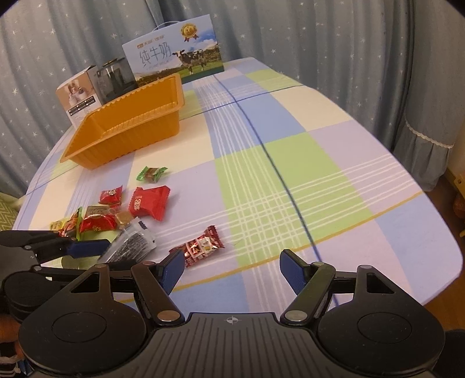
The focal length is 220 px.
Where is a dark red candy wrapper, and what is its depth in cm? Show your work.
Pixel: (199, 248)
Endpoints: (192, 240), (203, 258)
Apparent size = sqrt((203 - 192)^2 + (258 - 240)^2) = 21 px
Actual size ≈ 2.1 cm
Depth = focal length * actual size / apparent size = 220 * 2.1 / 21 = 22.0 cm
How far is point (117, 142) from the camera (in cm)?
34.4
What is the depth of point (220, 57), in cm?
56.2
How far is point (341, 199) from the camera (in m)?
0.217
